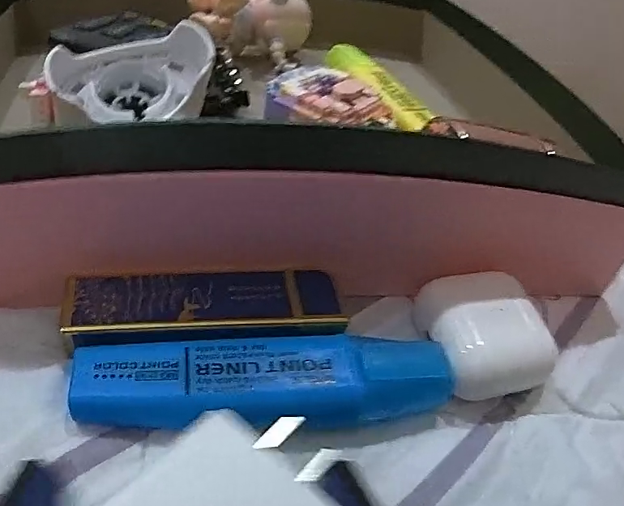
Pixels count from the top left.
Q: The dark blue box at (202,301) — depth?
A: 13.1 centimetres
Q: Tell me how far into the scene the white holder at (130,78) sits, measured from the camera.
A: 16.3 centimetres
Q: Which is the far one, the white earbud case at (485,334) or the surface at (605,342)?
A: The surface at (605,342)
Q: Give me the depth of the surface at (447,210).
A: 14.3 centimetres
